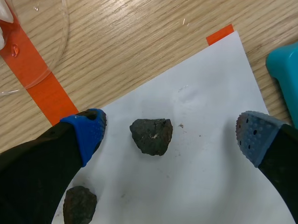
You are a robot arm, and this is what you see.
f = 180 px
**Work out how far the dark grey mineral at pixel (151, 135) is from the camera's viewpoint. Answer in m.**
0.108 m.

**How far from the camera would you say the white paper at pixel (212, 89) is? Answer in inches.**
4.9 in.

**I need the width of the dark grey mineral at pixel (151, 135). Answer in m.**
0.025 m.

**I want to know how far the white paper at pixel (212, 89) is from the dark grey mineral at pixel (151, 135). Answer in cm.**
5.3 cm.

